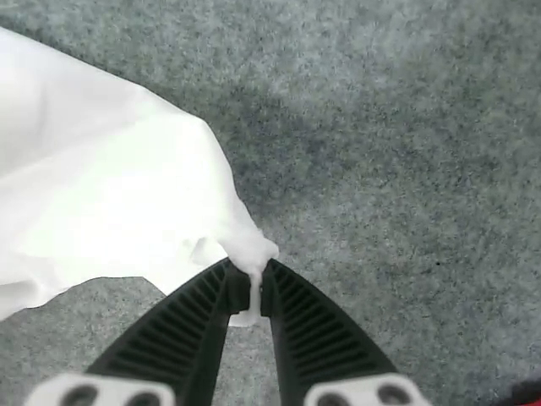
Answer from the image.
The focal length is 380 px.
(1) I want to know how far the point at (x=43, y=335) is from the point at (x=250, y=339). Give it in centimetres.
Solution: Approximately 11 centimetres.
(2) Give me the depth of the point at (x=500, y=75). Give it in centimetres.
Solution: Approximately 17 centimetres.
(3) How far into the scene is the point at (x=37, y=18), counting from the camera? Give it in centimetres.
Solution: Approximately 16 centimetres.
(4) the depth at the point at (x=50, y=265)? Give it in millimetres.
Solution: Approximately 171 millimetres.
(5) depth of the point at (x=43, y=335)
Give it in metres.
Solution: Approximately 0.20 metres.
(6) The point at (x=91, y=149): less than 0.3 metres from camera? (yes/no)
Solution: Yes.
